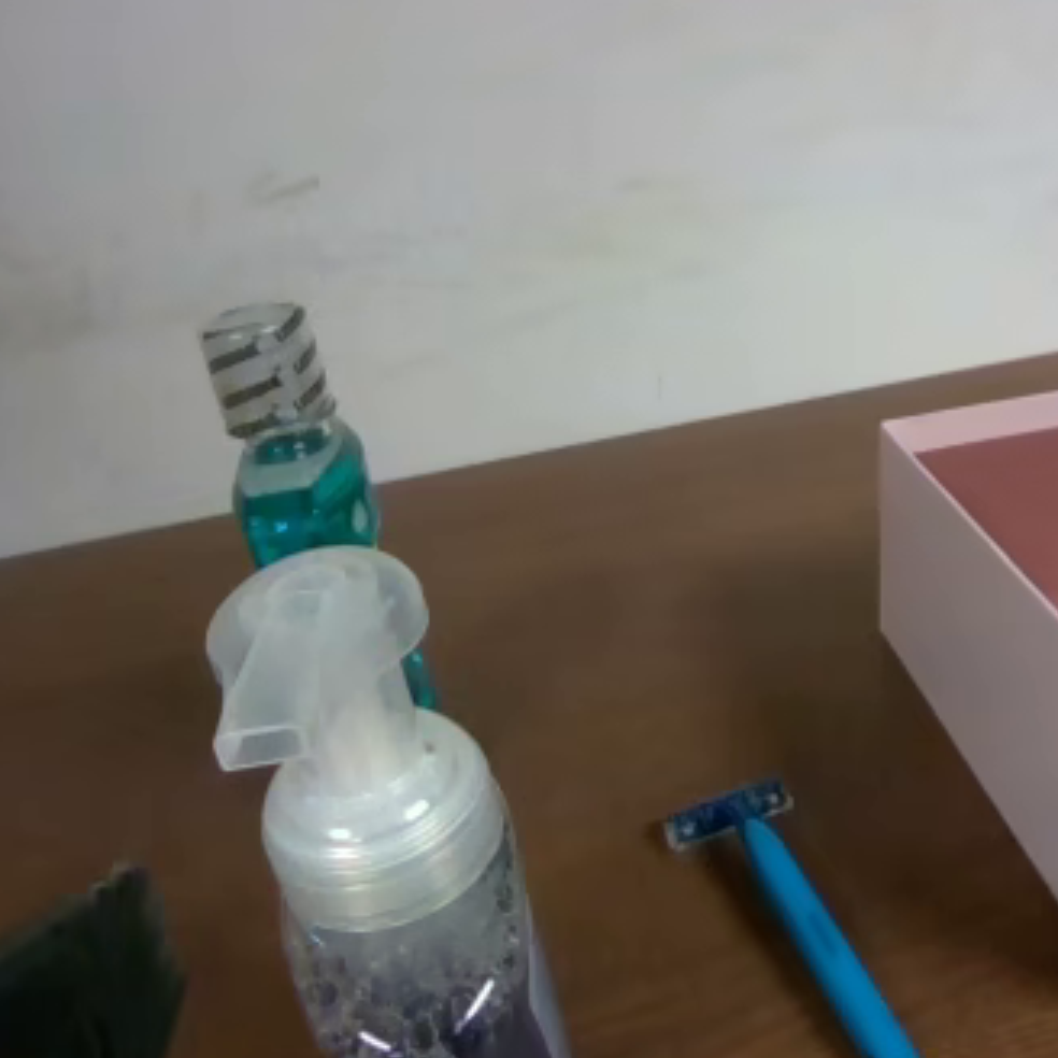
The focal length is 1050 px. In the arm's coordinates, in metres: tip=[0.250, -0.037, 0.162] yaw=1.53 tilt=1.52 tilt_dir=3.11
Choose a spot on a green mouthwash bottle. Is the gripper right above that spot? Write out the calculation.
Green mouthwash bottle: at (304, 501)
Going straight down, the gripper lands: below the picture
Error right in the picture: about -0.115 m
Error up in the picture: about 0.205 m
Picture right, in the arm's axes = (cos(yaw), sin(yaw)) = (cos(1.53), sin(1.53)) = (0.041, 0.999)
Picture up, in the arm's axes = (-sin(yaw), cos(yaw)) = (-0.999, 0.041)
Move = error right * picture right + error up * picture up = -0.115 * (0.041, 0.999) + 0.205 * (-0.999, 0.041) = (-0.210, -0.106) m
Goal = tip + move = (0.250, -0.037) + (-0.210, -0.106) = (0.040, -0.143) m
Length of the move = sqrt((-0.210)^2 + (-0.106)^2) = 0.235 m
Lined up (within 0.02 m)? 0.235 >= 0.02, so no
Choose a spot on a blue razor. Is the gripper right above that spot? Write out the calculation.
Blue razor: at (733, 814)
Going straight down, the gripper lands: below the picture
Error right in the picture: about 0.000 m
Error up in the picture: about 0.188 m
Picture right, in the arm's axes = (cos(yaw), sin(yaw)) = (cos(1.53), sin(1.53)) = (0.041, 0.999)
Picture up, in the arm's axes = (-sin(yaw), cos(yaw)) = (-0.999, 0.041)
Move = error right * picture right + error up * picture up = 0.000 * (0.041, 0.999) + 0.188 * (-0.999, 0.041) = (-0.188, 0.008) m
Goal = tip + move = (0.250, -0.037) + (-0.188, 0.008) = (0.062, -0.029) m
Length of the move = sqrt((-0.188)^2 + 0.008^2) = 0.188 m
Lined up (within 0.02 m)? 0.188 >= 0.02, so no
